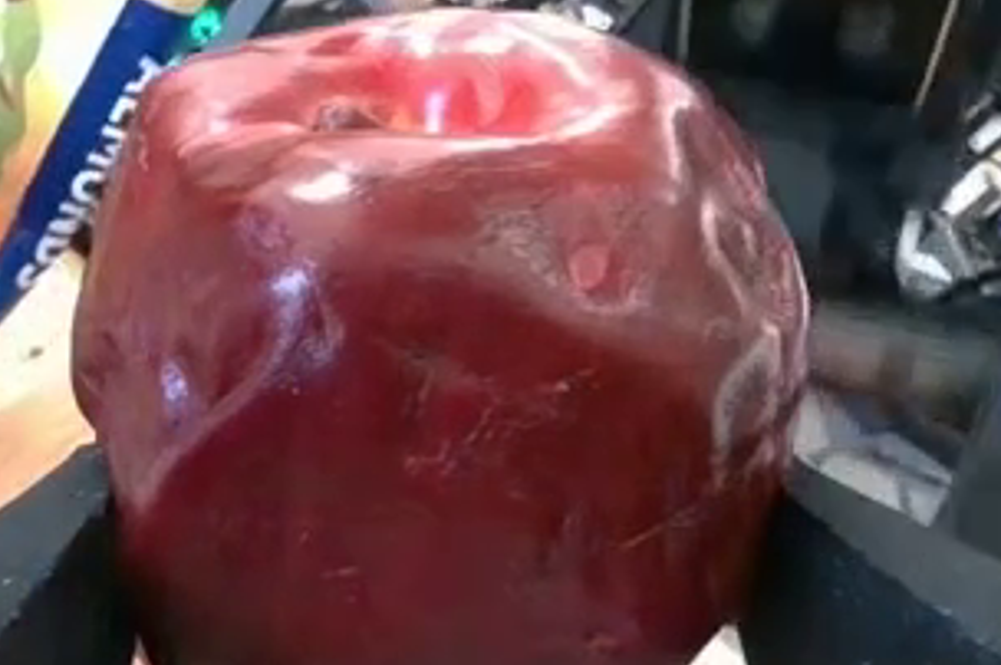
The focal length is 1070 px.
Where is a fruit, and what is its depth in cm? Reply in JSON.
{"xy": [446, 307], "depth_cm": 7.7}
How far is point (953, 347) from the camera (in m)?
0.178
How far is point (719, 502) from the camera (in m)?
0.086
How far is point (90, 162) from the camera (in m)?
0.419
